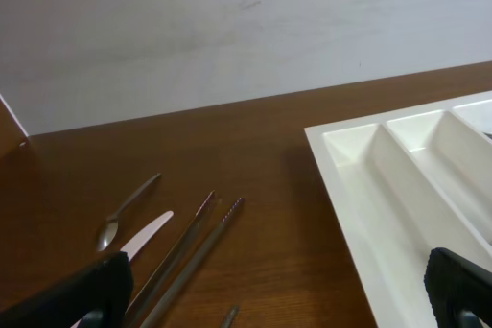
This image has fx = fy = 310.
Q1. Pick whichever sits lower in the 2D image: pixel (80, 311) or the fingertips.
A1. pixel (80, 311)

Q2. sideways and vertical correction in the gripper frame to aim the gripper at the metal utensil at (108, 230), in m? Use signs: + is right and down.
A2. -0.199, 0.162

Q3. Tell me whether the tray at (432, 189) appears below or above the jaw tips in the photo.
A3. above

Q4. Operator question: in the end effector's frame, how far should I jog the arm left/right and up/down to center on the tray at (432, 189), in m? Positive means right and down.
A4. 0.138, 0.080

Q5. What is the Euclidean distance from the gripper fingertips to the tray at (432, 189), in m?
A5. 0.234

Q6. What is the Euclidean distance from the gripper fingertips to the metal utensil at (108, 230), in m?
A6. 0.333

